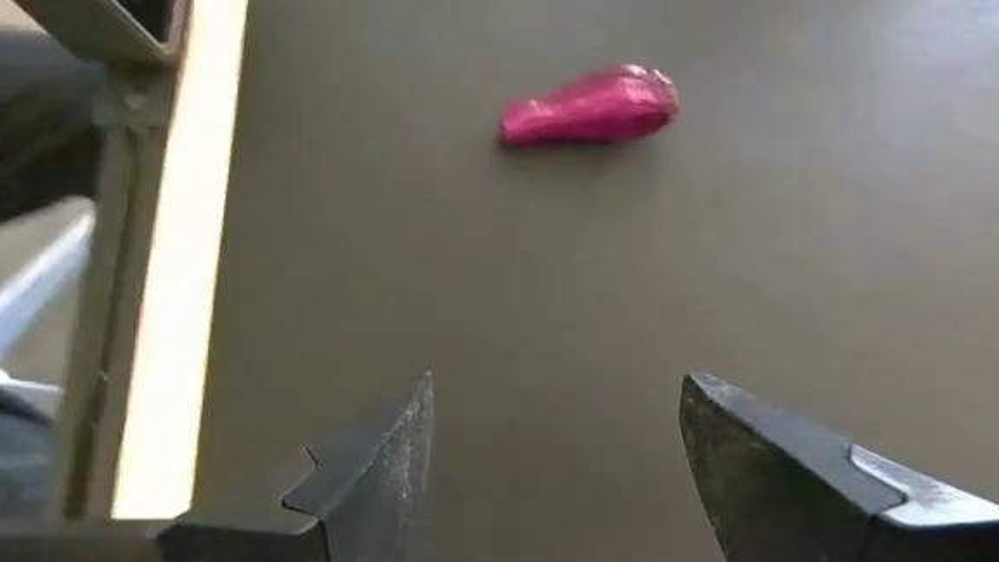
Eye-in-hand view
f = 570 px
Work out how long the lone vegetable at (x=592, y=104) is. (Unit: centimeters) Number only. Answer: 6.1
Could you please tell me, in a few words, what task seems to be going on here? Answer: Reaching to pick something up
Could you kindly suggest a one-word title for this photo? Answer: Reach
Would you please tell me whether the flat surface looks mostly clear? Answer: Yes, the flat surface is mostly clear.
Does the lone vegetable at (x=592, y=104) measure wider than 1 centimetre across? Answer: yes
